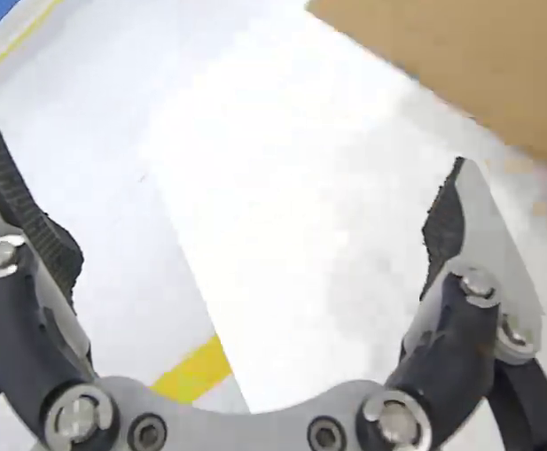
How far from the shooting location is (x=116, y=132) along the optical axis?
1.525m

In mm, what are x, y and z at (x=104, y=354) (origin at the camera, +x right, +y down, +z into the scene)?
(-450, 343, 1164)

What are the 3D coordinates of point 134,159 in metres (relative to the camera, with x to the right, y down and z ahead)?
(-0.475, -0.218, 1.411)

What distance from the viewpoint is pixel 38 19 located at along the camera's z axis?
2.349m

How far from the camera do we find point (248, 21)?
1414mm

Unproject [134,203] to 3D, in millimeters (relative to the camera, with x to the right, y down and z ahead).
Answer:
(-441, -66, 1331)

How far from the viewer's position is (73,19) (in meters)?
2.098

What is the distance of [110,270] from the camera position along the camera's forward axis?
1278 mm

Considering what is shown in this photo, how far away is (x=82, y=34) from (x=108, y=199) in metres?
1.134

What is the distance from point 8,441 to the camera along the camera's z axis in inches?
50.47

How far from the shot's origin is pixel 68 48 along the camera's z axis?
6.485 feet

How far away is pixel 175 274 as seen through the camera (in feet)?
3.844

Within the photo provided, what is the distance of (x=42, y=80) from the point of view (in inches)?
78.17
